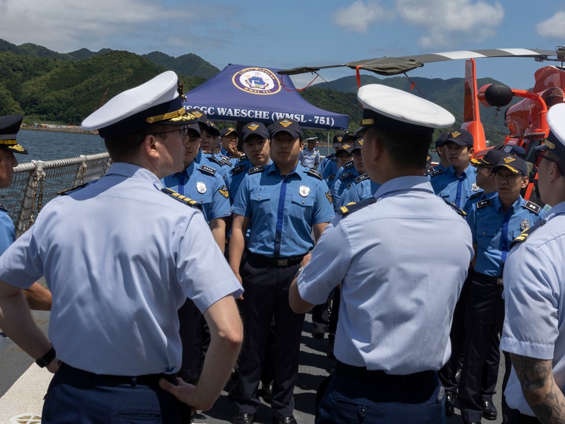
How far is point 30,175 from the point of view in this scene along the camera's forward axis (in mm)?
7067

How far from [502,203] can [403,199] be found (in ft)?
9.39

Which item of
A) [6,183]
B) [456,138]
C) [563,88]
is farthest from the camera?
[563,88]

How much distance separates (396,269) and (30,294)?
4.88 feet

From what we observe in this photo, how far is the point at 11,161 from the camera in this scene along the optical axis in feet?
9.66

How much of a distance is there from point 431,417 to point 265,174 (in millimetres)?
2870

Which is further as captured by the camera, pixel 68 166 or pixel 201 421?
pixel 68 166

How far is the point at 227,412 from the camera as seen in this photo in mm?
4757

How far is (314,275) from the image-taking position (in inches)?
87.4

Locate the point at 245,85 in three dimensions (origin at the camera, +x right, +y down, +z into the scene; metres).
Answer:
(-0.84, -2.82, 13.75)

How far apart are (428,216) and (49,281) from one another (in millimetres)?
1321

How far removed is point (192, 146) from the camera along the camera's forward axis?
4.73m

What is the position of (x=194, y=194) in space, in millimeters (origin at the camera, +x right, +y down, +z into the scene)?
(-697, -141, 4889)

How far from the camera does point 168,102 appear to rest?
2.02m

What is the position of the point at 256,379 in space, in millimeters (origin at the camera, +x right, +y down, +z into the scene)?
(-196, 1259, 4636)

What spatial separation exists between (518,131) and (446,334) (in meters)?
7.43

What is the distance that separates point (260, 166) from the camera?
493cm

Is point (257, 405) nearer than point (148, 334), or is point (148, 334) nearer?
point (148, 334)

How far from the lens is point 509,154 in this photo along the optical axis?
4891 mm

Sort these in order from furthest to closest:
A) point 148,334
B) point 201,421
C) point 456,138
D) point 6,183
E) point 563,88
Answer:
1. point 563,88
2. point 456,138
3. point 201,421
4. point 6,183
5. point 148,334

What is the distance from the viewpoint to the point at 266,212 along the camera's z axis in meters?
4.70

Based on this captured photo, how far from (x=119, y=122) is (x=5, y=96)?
34897 millimetres

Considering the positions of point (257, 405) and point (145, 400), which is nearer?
point (145, 400)
